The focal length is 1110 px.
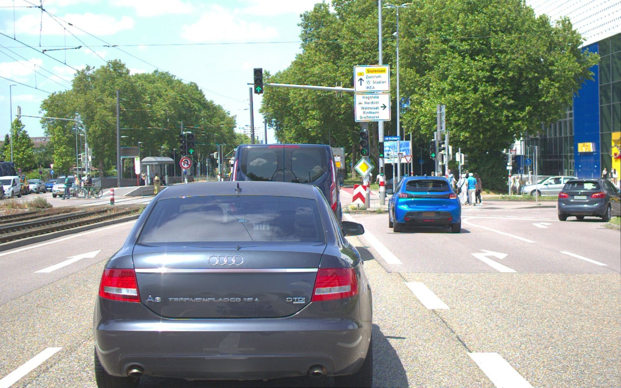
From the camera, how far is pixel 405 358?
9.00 meters

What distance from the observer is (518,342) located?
32.4 ft

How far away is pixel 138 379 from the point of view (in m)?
6.54

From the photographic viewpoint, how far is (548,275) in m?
16.3

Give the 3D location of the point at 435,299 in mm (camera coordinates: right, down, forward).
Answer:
(1517, 1294, 13213)

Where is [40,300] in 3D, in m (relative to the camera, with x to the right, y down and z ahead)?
(-3.17, 1.30, 13.16)

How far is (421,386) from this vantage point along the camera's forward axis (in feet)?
26.1

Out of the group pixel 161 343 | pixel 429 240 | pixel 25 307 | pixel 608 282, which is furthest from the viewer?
pixel 429 240

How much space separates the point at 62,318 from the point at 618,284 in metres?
7.76

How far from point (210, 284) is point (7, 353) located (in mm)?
3394

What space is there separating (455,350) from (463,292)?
4718mm

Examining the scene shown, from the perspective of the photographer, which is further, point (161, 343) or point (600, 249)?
point (600, 249)

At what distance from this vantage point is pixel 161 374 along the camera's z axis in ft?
21.4

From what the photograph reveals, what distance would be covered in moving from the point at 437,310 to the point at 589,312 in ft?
5.40

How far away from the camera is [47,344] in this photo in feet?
31.8

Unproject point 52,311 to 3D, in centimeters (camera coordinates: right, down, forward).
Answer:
(-280, 132, 1213)

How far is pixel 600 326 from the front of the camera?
10904mm

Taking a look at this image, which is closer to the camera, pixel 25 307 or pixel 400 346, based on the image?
pixel 400 346

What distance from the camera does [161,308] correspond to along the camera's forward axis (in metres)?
6.53

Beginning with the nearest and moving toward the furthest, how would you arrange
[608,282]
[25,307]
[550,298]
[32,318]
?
[32,318], [25,307], [550,298], [608,282]

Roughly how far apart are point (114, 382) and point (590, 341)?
4792 millimetres

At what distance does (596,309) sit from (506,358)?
12.1 ft

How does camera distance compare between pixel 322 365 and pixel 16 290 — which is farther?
pixel 16 290
